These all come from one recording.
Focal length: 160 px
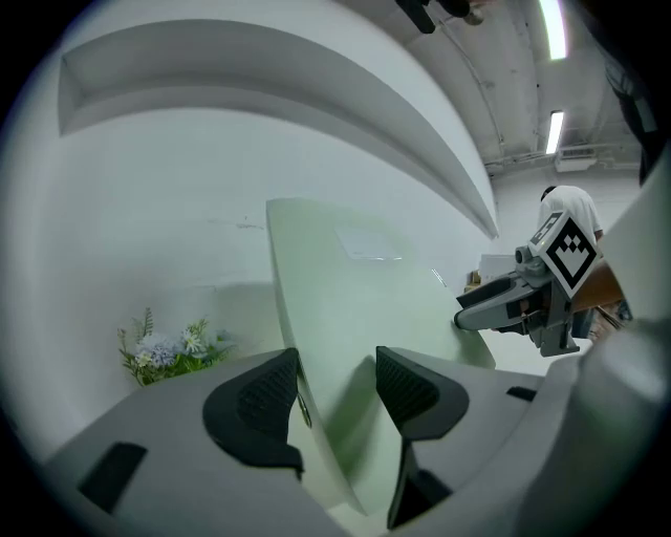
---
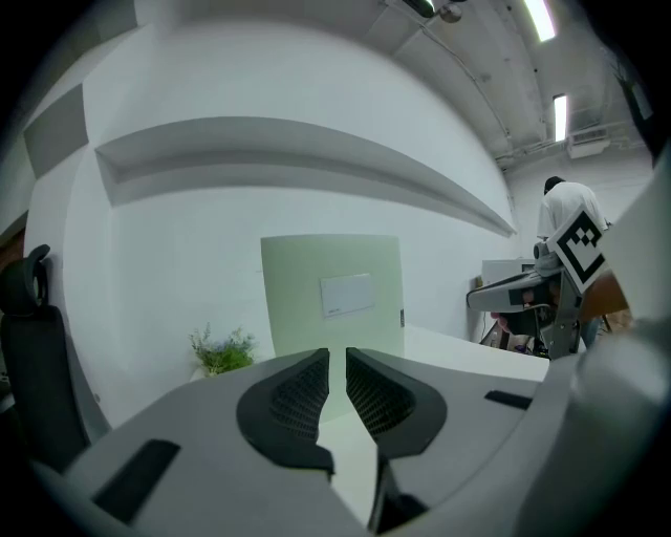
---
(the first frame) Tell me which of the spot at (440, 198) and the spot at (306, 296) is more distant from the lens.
The spot at (440, 198).
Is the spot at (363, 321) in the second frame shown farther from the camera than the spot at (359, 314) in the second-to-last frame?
Yes.
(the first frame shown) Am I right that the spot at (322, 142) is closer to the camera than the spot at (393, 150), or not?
Yes.
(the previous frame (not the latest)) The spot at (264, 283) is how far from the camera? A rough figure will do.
30 cm.
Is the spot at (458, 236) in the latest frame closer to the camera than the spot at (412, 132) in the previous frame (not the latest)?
No.
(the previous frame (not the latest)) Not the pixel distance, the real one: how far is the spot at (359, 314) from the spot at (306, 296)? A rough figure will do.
5 cm.
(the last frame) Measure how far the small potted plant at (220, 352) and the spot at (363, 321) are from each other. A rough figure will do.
38 cm.
